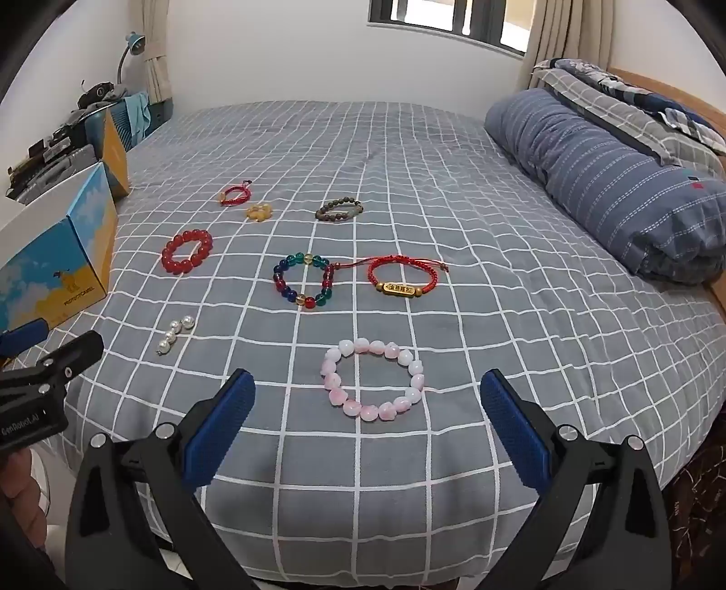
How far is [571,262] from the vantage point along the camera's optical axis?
0.334 m

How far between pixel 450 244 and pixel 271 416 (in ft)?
0.919

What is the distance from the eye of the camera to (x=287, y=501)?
0.130 m

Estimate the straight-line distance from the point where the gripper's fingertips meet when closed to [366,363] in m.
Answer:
0.083

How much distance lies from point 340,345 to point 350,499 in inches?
4.52

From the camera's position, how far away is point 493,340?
238mm

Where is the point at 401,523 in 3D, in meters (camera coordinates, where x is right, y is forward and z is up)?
(0.019, 0.129, -0.140)

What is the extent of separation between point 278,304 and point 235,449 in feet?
0.442

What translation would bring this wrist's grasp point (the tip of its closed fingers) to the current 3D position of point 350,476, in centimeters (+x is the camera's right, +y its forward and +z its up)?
(-1.4, 1.9, -7.6)

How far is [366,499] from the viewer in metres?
0.139

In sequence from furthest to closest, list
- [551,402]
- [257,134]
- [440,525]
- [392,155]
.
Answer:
[257,134], [392,155], [551,402], [440,525]

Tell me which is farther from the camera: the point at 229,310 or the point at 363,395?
the point at 229,310

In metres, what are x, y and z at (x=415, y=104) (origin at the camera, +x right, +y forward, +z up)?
(0.188, 0.976, 0.814)

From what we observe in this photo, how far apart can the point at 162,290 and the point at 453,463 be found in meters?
0.317

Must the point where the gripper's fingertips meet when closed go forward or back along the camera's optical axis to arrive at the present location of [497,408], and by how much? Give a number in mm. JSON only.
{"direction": "back", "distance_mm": 36}

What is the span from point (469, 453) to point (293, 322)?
175 mm

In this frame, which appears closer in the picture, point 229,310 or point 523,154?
point 229,310

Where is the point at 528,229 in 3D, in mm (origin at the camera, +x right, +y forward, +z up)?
(255, 393, 107)

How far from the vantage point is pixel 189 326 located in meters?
0.213

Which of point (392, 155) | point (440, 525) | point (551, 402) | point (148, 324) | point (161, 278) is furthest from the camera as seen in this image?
point (392, 155)

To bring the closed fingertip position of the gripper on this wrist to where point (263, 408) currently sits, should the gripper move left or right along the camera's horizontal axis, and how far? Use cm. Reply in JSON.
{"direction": "left", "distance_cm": 7.5}

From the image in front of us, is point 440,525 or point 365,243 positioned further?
point 365,243

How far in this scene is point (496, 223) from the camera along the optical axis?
398 mm

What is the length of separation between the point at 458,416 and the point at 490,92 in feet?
4.282

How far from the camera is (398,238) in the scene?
33.4 centimetres

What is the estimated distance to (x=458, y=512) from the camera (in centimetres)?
13.3

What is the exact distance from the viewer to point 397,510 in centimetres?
13.5
